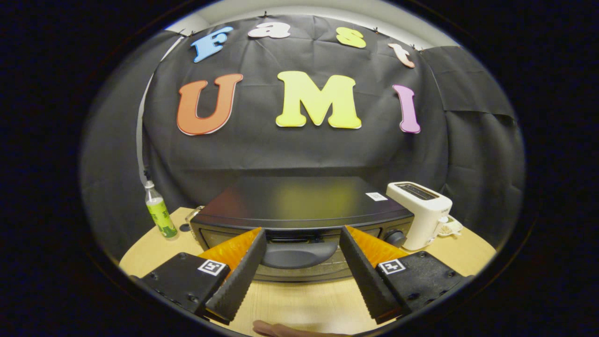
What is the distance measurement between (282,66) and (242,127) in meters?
0.373

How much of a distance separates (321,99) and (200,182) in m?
0.613

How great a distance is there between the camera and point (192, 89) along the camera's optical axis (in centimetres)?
43.8

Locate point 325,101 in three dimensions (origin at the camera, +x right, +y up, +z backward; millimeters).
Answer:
(89, 335, -546)

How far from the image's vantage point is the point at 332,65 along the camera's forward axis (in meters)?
0.536

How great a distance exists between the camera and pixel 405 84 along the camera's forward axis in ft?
1.831

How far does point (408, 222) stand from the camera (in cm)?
17.7

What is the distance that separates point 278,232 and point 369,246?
100 mm

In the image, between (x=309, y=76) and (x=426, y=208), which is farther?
(x=309, y=76)

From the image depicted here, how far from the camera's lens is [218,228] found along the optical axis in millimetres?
155

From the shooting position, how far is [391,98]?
0.565m

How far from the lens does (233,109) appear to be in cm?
49.2

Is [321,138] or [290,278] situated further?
[321,138]

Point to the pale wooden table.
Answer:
[299, 304]

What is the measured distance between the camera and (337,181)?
339 mm

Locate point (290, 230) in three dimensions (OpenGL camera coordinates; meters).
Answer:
(-0.014, -0.072, -0.161)

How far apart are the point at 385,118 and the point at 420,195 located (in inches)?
17.54

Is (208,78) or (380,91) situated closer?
(208,78)
